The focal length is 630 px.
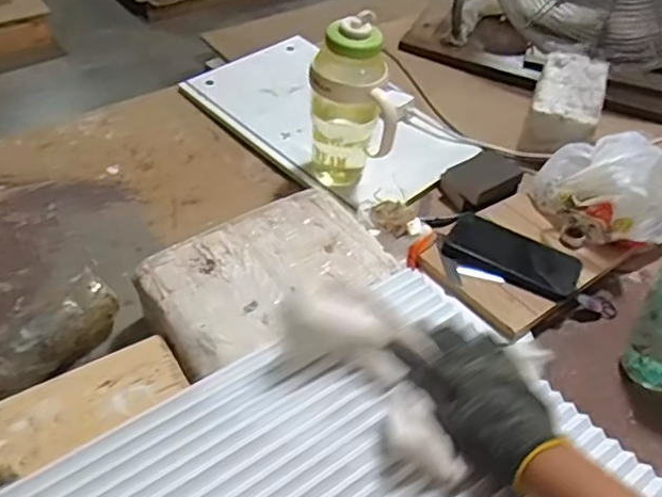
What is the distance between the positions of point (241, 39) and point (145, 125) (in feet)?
4.955

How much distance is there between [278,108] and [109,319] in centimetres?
50.6

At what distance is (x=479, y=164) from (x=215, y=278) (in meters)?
0.501

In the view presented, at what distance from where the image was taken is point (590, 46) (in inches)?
45.80

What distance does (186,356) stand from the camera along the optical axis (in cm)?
64.7

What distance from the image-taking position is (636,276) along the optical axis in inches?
33.63

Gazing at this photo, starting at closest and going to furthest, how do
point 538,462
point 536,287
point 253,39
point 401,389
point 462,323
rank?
1. point 538,462
2. point 401,389
3. point 462,323
4. point 536,287
5. point 253,39

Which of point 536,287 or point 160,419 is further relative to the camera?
point 536,287

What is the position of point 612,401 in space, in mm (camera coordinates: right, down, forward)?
(311, 169, 703)

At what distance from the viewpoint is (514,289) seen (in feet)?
2.557

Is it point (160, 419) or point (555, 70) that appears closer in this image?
point (160, 419)

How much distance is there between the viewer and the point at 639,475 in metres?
0.538

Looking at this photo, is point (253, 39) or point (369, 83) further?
point (253, 39)

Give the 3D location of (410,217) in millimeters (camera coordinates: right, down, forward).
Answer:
(100, -39, 796)

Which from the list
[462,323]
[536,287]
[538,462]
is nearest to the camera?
[538,462]

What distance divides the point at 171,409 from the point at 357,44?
50.4 cm

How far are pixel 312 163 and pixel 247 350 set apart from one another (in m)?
0.397

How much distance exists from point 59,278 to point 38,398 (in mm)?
227

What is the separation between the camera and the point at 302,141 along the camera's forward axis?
1.013m

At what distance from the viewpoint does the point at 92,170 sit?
36.74 inches

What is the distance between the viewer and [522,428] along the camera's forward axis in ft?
1.666

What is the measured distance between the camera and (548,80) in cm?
106.3

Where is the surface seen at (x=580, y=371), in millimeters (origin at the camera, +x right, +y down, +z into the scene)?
(288, 142, 734)
